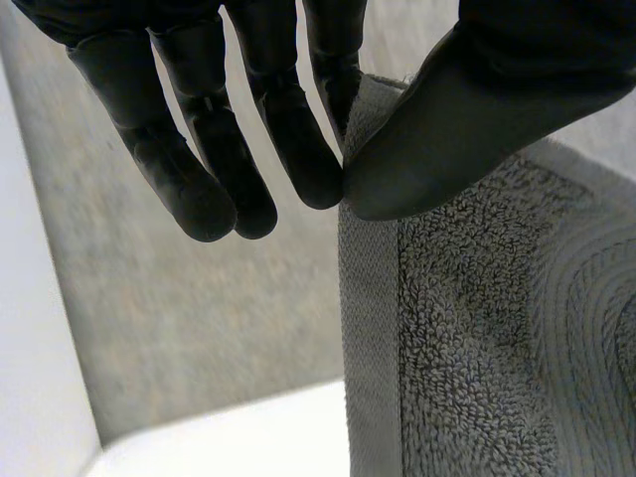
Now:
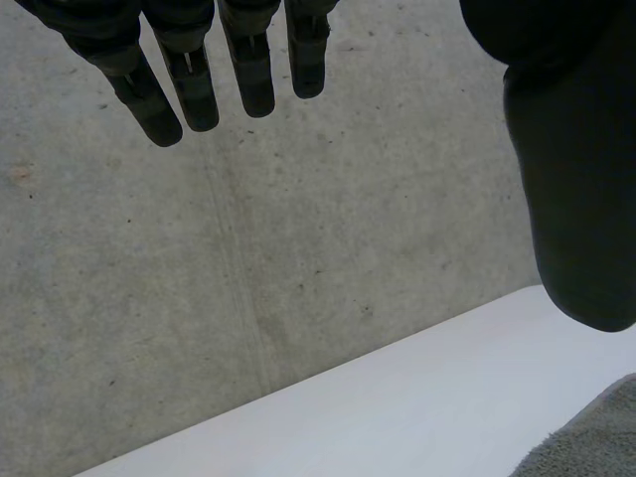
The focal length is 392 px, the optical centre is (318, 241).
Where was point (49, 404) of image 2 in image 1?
[257, 342]
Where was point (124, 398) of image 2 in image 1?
[309, 345]
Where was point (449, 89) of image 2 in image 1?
out of view
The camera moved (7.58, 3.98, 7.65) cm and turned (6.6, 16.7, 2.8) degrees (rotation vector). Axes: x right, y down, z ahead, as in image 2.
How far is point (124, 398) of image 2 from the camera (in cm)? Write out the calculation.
Match in image 1: (309, 345)
Lens distortion: small
Corrected for the turn = (309, 345) rotated by (-6.6, -16.7, -2.8) degrees = (195, 405)
Parallax in x = 195 − 124 = 71 px
Pixels from centre = 195 − 318 = -123 px
Depth = (focal length × move right − pixels from centre × move ahead) / parallax = (392 × 7.58 − (-123) × 7.65) / 71 = (2971.36 − (-940.95)) / 71 = 3912.31 / 71 = 55.1 cm
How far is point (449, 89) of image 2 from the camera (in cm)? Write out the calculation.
Match in image 1: out of view, so can't triangulate
Depth ≈ 84.0 cm
